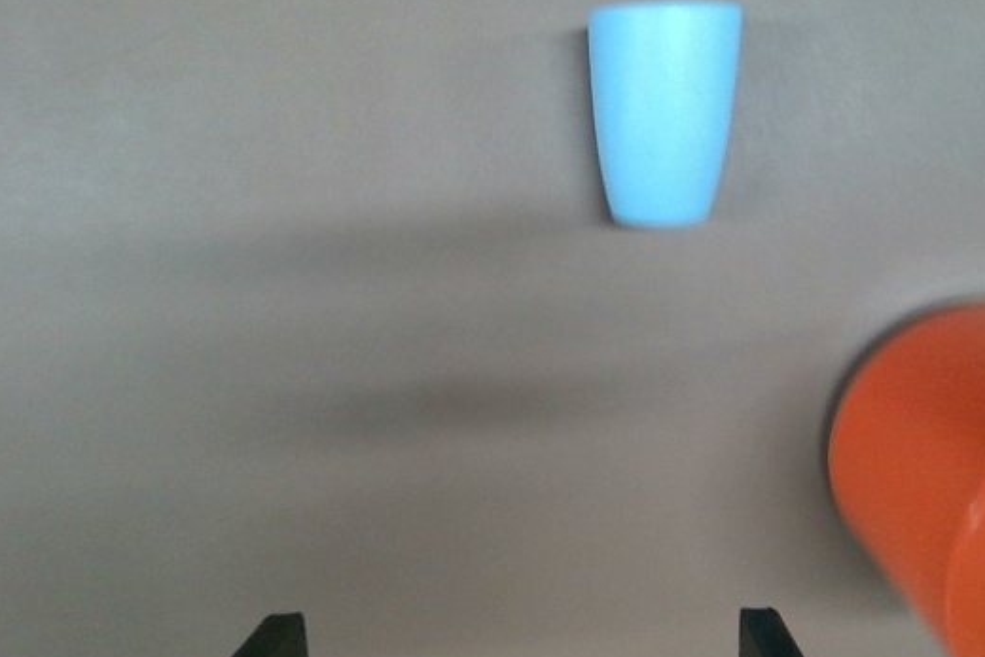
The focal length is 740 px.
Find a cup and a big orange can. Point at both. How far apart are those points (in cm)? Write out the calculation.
Cup: at (663, 112), depth ≈ 35.8 cm
Big orange can: at (967, 483), depth ≈ 30.9 cm
Offset in the image plane ≈ 21.2 cm
Depth offset = 35.8 - 30.9 = 4.9 cm
Straight-line distance = √(offset in the image plane² + depth offset²) = √(21.2² + 4.9²) = 21.8 cm
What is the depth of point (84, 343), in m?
0.468
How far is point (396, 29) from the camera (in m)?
0.413
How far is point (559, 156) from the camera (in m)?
0.428
